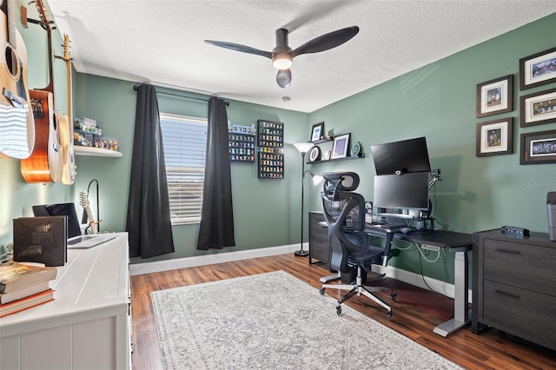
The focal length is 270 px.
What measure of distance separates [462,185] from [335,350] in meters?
2.05

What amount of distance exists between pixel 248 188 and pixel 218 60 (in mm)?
2039

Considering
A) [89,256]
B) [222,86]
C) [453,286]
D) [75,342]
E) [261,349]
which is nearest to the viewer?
[75,342]

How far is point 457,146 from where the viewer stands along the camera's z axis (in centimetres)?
277

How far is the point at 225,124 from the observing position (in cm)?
405

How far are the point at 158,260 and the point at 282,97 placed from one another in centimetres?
299

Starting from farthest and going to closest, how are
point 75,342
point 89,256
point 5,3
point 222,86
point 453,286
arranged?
point 222,86 > point 453,286 > point 89,256 > point 5,3 > point 75,342

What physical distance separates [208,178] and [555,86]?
3741mm

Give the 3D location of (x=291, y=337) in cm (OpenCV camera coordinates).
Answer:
(10, 116, 204)

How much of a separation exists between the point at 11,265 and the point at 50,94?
0.88 m

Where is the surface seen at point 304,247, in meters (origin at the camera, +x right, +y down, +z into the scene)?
(0.48, 1.15, 4.87)

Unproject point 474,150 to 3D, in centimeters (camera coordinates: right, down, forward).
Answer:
(194, -34, 263)

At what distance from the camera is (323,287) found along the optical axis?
9.16 feet

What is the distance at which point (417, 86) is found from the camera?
123 inches

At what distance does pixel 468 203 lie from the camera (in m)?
2.66

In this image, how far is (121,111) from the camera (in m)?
3.46

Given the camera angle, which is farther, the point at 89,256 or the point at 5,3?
the point at 89,256

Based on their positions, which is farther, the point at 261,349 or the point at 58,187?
the point at 58,187

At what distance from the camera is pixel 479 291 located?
208 centimetres

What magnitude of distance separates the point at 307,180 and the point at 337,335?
313 cm

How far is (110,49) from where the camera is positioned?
107 inches

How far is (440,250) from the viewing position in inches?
111

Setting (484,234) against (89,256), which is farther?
(484,234)
